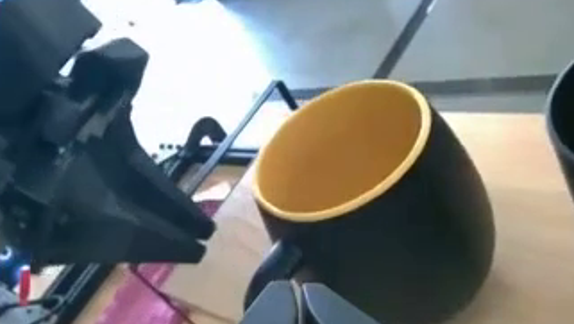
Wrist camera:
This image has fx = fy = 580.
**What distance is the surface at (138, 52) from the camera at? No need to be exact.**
approx. 324 mm

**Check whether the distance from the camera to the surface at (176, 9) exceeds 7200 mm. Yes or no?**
no

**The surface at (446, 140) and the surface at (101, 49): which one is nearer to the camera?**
the surface at (446, 140)

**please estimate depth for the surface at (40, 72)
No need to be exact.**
approx. 232 mm

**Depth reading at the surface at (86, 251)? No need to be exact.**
approx. 262 mm

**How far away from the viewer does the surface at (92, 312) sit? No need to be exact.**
approx. 703 mm

